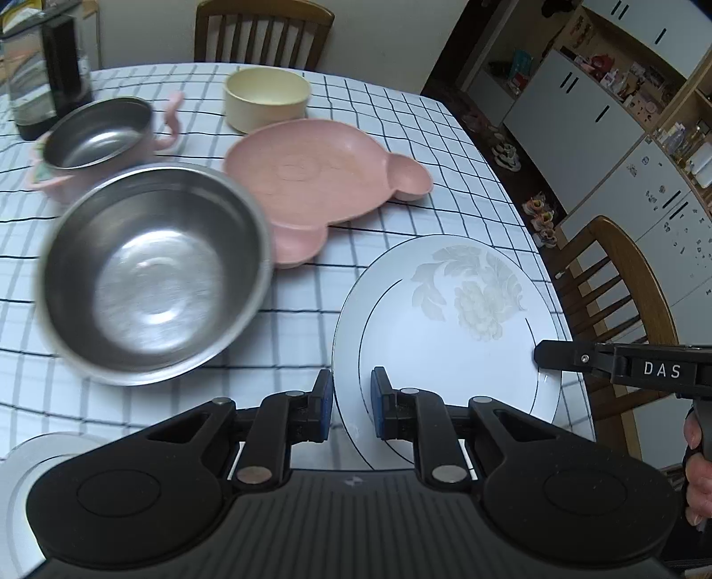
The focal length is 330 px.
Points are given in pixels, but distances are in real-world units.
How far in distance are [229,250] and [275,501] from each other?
232mm

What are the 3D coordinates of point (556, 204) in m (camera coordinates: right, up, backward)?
(1.375, 0.620, -1.882)

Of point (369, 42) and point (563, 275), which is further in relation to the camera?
point (563, 275)

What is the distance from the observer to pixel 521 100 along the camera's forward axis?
6.373ft

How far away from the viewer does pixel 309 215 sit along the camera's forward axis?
1.052 ft

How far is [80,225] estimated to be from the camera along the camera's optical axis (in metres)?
0.201

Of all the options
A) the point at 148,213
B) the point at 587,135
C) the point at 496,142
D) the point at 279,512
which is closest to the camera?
the point at 279,512

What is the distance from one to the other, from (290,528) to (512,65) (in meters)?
3.111

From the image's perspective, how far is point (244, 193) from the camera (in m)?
0.246

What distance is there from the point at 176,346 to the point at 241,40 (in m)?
1.123

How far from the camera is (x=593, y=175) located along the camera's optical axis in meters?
1.499

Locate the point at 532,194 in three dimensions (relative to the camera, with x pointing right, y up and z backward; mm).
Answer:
(1268, 711, -2015)

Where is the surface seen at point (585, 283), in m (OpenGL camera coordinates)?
(1.337, 0.071, -1.565)

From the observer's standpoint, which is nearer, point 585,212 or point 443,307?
point 443,307

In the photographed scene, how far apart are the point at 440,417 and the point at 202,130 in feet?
1.333

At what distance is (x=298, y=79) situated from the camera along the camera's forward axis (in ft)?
1.202

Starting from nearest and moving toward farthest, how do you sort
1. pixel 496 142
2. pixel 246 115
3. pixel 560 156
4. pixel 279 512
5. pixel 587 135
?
pixel 279 512
pixel 246 115
pixel 587 135
pixel 560 156
pixel 496 142

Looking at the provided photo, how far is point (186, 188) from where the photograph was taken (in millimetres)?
247

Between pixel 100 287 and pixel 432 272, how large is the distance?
259mm

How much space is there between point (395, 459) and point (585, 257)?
6.526ft

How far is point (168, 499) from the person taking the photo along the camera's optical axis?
46 mm

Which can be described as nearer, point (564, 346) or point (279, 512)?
point (279, 512)

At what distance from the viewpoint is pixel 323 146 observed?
0.372 meters
